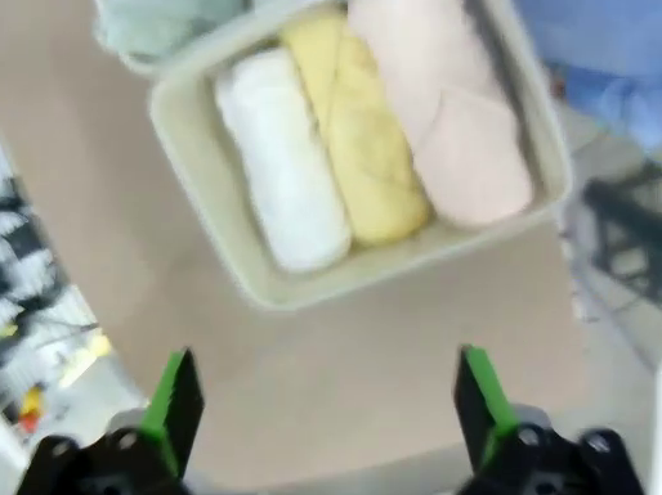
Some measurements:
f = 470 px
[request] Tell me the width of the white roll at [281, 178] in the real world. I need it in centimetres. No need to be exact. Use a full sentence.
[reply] Edge to edge, the white roll at [281, 178] spans 7 cm.
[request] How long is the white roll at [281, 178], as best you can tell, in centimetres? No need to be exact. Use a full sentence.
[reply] At its longest, the white roll at [281, 178] measures roughly 20 cm.
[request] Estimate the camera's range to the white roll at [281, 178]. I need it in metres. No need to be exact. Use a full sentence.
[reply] Relative to the camera, the white roll at [281, 178] sits at a depth of 0.41 m.
